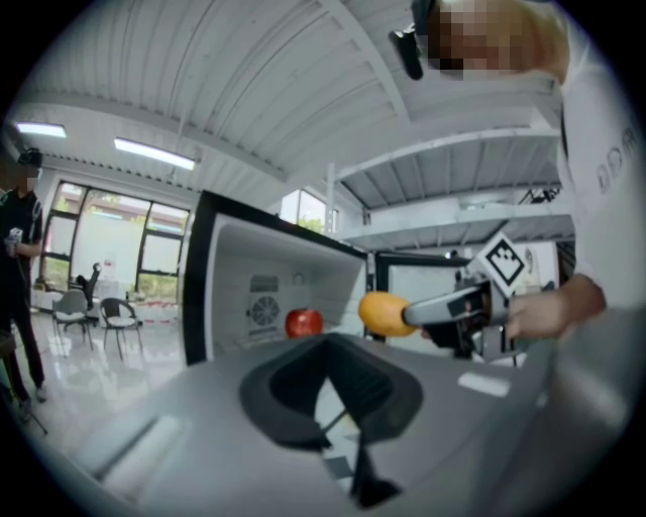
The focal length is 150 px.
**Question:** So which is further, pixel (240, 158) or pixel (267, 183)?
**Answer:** Pixel (267, 183).

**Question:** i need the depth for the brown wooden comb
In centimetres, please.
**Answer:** I can't answer that: there isn't a brown wooden comb in the photo.

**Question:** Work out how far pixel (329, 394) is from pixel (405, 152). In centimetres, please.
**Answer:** Close to 110.5 cm.

